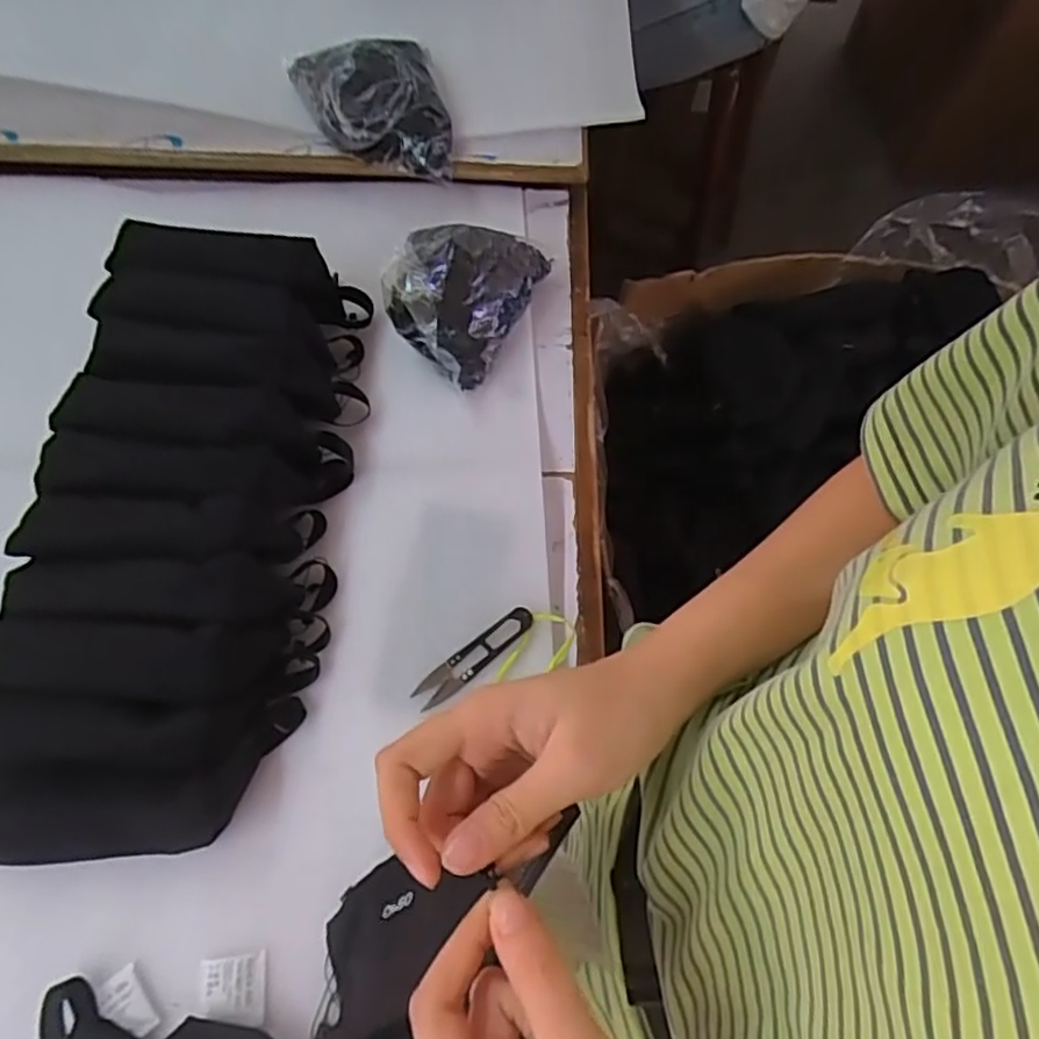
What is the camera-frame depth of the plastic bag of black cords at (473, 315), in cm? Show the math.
Opposite edges: (518, 236), (437, 368)
True size across the line of sight ≈ 13.6 cm
Size in the image = √((518 - 437)² + (368 - 236)²) = 155 px
Focal length ≈ 720 px
Distance from the camera = focal length · true size / size in the image = 720 · 13.6 / 155 = 63.2 cm
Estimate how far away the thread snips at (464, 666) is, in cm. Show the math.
Opposite edges: (421, 708), (533, 615)
True size across the line of sight ≈ 10.6 cm
Size in the image = √((533 - 421)² + (708 - 615)²) = 146 px
Distance from the camera = focal length · true size / size in the image = 720 · 10.6 / 146 = 52.3 cm
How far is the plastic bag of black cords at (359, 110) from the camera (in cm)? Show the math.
Opposite edges: (289, 65), (448, 179)
True size across the line of sight ≈ 18.5 cm
Size in the image = √((448 - 289)² + (179 - 65)²) = 196 px
Distance from the camera = focal length · true size / size in the image = 720 · 18.5 / 196 = 68.0 cm
